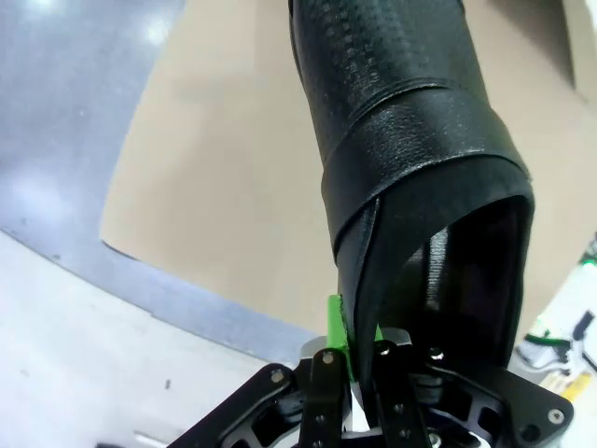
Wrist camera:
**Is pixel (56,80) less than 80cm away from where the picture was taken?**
nope

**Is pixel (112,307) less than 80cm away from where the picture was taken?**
nope

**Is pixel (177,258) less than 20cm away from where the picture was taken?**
nope

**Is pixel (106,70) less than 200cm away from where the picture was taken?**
yep

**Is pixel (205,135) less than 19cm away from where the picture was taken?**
nope

